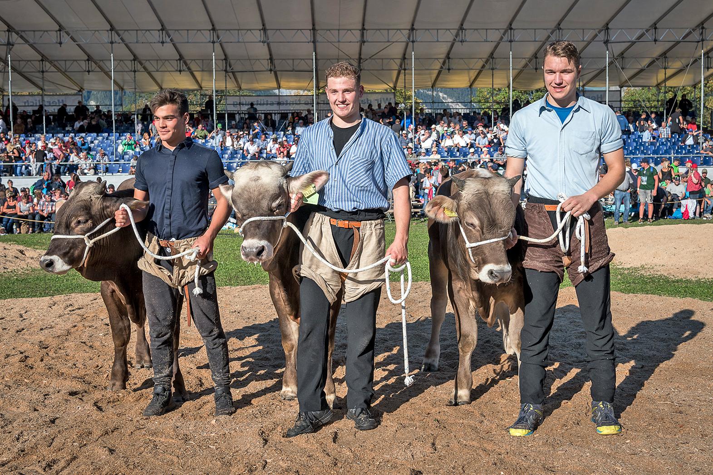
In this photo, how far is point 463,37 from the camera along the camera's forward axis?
88.7 ft

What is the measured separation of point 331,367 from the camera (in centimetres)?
530

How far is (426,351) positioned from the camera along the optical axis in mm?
6500

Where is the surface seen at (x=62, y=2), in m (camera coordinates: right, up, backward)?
(-11.01, 8.79, -24.19)

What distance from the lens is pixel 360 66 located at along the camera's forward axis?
31109mm

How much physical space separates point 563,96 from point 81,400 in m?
4.54

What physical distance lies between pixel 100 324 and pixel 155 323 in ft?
11.7

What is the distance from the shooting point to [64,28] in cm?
2616

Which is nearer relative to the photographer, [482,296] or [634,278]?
[482,296]

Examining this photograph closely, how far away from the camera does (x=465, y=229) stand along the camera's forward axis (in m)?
4.88

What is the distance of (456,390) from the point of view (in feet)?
17.4

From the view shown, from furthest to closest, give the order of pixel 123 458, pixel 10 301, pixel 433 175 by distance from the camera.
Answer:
pixel 433 175 → pixel 10 301 → pixel 123 458

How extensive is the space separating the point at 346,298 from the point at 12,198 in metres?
20.7

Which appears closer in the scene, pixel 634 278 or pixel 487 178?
pixel 487 178

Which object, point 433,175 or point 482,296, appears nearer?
point 482,296

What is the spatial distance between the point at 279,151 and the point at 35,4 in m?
10.5

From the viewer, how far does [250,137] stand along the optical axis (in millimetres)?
27625

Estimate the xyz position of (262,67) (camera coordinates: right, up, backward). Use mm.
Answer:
(-4615, 8298, -31547)

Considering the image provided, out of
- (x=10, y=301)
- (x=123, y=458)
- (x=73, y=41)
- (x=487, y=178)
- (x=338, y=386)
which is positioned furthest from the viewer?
(x=73, y=41)

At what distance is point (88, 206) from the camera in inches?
214

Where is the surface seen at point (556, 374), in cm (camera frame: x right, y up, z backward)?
(188, -130, -609)

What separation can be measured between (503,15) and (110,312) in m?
23.4

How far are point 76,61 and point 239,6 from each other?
10.6 metres
